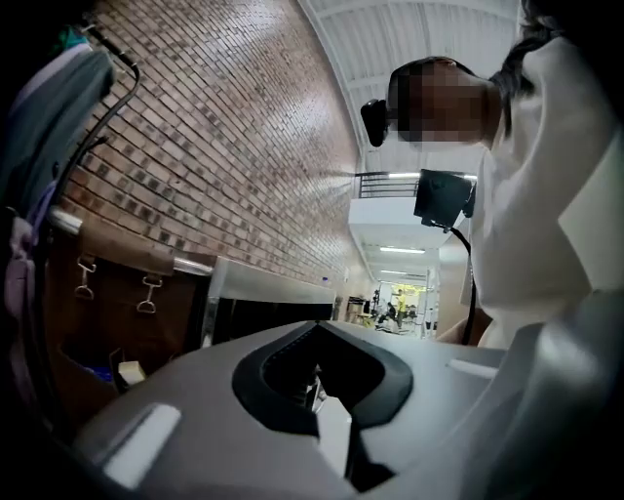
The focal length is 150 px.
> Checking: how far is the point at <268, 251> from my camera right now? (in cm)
about 102.0 centimetres
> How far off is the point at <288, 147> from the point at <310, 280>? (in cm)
about 129.5 centimetres
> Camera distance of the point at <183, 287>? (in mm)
about 210 millimetres
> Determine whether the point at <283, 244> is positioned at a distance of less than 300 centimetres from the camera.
yes
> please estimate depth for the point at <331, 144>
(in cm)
about 173.8 centimetres
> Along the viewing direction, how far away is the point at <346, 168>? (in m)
about 2.265 metres
